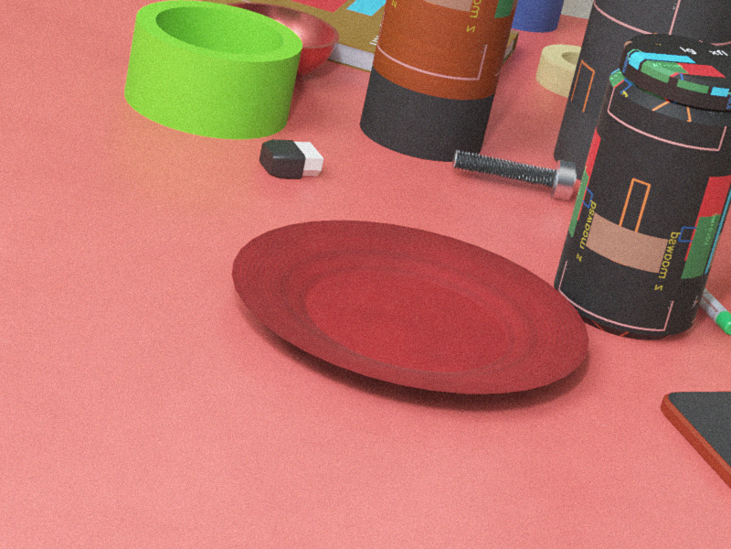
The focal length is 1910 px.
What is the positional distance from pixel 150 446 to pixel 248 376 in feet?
0.271

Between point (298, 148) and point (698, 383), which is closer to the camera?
point (698, 383)

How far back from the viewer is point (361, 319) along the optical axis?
916 mm

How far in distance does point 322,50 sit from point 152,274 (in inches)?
12.06

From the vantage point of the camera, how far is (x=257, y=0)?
129.6 centimetres

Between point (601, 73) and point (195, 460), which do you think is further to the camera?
point (601, 73)

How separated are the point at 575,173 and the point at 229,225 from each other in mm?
225

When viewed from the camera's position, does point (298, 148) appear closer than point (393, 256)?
No

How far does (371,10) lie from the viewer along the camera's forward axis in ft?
4.355

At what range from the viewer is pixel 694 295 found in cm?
96.5

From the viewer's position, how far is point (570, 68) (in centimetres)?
128.7

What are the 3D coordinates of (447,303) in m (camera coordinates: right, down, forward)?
(0.041, 0.014, 0.952)

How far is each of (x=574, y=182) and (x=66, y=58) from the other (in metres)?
0.318

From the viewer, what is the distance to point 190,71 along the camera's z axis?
1.081 m

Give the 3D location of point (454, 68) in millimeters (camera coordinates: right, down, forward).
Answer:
(52, -119, 1109)

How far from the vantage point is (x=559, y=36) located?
1414 millimetres

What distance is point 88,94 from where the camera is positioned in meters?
1.117
